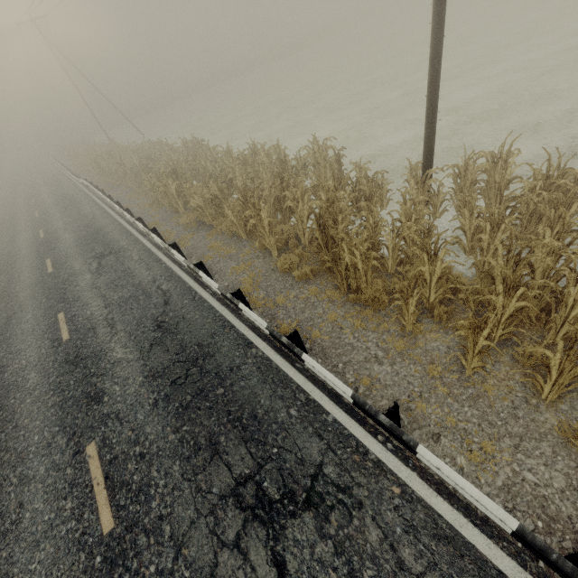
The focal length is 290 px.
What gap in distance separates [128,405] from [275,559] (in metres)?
4.04

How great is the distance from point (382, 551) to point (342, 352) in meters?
2.93

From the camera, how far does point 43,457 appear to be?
18.6 feet

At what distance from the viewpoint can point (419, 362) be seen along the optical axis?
510 cm

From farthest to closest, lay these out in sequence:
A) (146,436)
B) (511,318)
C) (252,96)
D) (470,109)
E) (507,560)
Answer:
(252,96) → (470,109) → (146,436) → (511,318) → (507,560)

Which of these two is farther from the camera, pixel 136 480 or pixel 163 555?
pixel 136 480

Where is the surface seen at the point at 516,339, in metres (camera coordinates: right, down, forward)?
(3.45, 0.76, 4.39)

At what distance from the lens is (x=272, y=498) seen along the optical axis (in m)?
4.09

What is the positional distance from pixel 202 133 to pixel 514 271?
102ft

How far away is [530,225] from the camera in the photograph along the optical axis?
617cm

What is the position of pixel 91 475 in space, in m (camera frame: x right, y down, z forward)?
(-3.48, 3.28, 5.09)

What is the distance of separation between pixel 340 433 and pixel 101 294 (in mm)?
8926

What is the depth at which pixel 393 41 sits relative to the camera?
3306 cm

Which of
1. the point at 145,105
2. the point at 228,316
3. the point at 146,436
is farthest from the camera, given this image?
the point at 145,105

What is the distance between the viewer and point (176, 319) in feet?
25.0

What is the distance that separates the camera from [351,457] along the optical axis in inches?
166

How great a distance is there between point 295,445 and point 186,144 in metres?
19.7

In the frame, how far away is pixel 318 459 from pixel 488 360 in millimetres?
3192

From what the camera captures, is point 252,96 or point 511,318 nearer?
point 511,318

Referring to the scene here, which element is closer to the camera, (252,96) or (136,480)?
(136,480)
